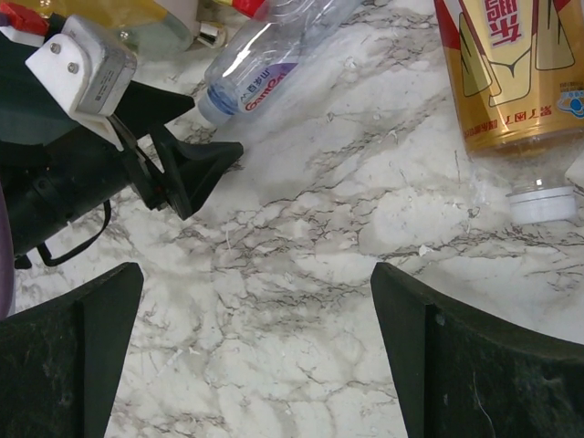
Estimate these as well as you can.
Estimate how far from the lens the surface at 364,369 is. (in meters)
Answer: 0.318 meters.
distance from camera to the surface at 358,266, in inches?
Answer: 12.7 inches.
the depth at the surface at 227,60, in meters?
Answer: 0.332 meters.
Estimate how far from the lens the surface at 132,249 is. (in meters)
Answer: 0.494 meters.
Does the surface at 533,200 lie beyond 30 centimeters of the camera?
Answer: No.
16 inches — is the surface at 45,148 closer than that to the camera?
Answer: Yes.
